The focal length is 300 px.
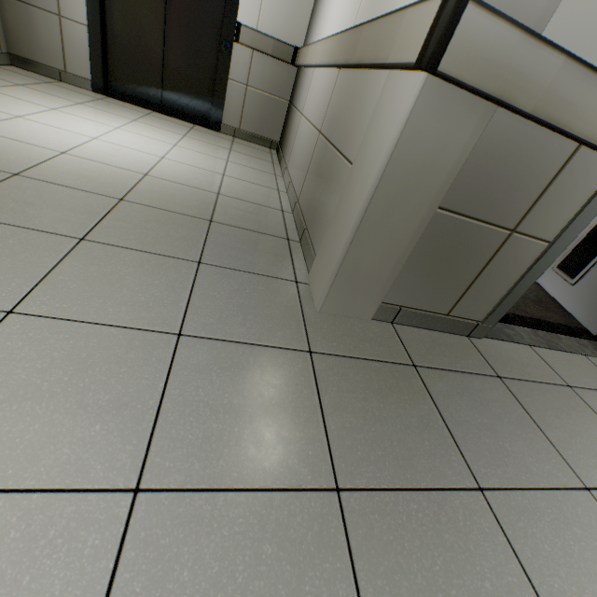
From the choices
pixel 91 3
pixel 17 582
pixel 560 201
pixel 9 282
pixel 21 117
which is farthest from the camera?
pixel 91 3

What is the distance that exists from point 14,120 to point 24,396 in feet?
8.06

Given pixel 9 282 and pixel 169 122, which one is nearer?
pixel 9 282

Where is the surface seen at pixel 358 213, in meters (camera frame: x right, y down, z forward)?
(0.24, -0.34, 1.17)

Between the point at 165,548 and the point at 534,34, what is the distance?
161cm

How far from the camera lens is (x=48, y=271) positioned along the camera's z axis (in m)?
1.11

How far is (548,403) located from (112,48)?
5179mm

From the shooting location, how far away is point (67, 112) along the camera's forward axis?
8.74 feet

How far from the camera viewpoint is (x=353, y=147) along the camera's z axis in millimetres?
1422

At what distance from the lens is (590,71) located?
0.93 m

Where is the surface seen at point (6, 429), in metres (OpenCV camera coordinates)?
(-0.67, 0.30, 0.69)

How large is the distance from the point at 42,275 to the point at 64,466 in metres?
0.74

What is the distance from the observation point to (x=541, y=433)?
49.3 inches

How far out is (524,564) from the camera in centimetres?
81

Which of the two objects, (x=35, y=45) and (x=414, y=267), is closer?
(x=414, y=267)

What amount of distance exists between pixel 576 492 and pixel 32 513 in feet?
5.28

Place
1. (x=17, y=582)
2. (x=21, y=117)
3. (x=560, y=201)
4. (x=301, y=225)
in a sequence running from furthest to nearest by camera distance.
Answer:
1. (x=21, y=117)
2. (x=301, y=225)
3. (x=560, y=201)
4. (x=17, y=582)

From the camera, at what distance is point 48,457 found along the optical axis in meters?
0.67

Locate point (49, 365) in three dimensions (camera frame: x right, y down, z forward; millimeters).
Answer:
(-699, 187, 839)

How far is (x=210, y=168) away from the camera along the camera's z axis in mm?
2666

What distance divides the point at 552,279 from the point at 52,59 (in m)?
5.79

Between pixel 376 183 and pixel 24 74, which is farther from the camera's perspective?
pixel 24 74

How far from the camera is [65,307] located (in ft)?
3.31
